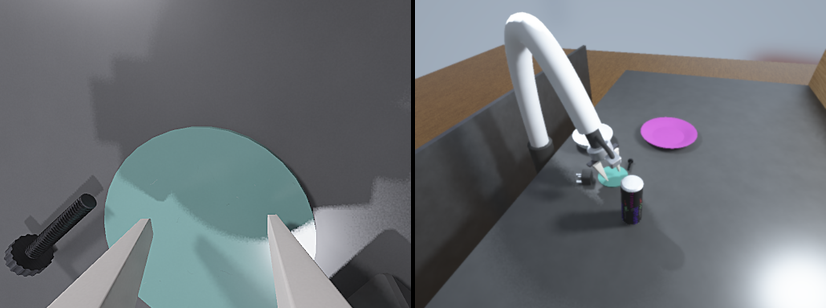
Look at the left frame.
Q1. Given the gripper's current pointing direction, how far ahead of the fingertips is the coaster at pixel 209,224?
A1. 10mm

Q2. Robot, how far up or down in your own frame do you need to shift to line up with the coaster at pixel 209,224?
A2. Down: 8mm

